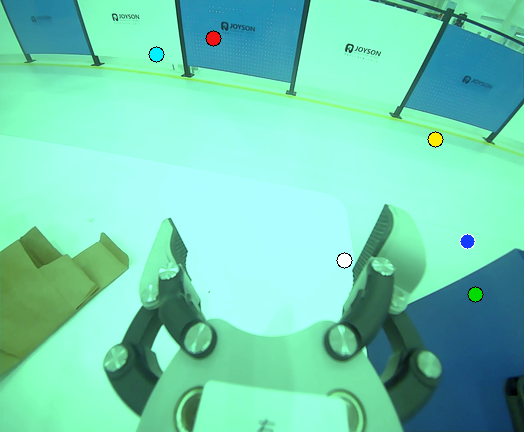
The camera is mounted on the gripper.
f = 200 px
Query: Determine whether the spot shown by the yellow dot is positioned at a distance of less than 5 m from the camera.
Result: yes
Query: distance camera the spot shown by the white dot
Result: ~0.34 m
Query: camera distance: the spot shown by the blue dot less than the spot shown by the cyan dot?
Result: yes
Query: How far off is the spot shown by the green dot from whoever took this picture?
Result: ~0.25 m
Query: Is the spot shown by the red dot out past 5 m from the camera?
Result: no
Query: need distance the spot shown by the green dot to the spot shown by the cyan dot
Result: ~3.70 m
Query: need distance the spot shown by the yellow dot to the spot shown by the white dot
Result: ~2.94 m
